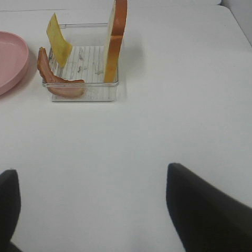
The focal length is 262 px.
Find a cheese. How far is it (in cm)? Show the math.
Position in the image: (58, 45)
Opposite edges: (50, 21), (67, 61)
Span in the image = sqrt((67 - 50)^2 + (61 - 21)^2) = 43 px
True span ≈ 8.9 cm
Distance = focal length * true span / span in the image = 262 * 8.9 / 43 = 54.2 cm
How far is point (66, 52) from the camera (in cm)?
55.9
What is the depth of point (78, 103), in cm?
47.4
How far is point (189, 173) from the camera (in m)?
0.10
